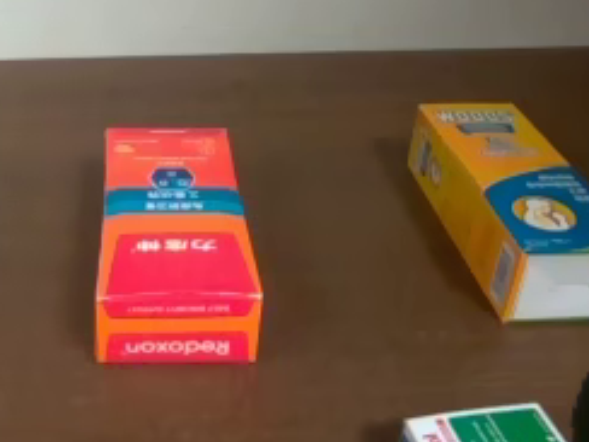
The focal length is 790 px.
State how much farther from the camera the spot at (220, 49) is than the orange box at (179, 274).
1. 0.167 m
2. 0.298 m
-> 2. 0.298 m
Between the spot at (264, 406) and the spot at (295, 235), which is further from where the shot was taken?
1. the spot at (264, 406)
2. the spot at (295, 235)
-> 2. the spot at (295, 235)
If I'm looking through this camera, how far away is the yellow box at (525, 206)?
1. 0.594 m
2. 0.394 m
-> 2. 0.394 m
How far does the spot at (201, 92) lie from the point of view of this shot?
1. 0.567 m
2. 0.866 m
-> 1. 0.567 m
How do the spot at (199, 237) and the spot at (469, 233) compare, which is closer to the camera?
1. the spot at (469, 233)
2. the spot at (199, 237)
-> 2. the spot at (199, 237)
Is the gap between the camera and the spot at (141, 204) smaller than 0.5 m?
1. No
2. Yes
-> 2. Yes
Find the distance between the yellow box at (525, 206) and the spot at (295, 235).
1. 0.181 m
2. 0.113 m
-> 2. 0.113 m
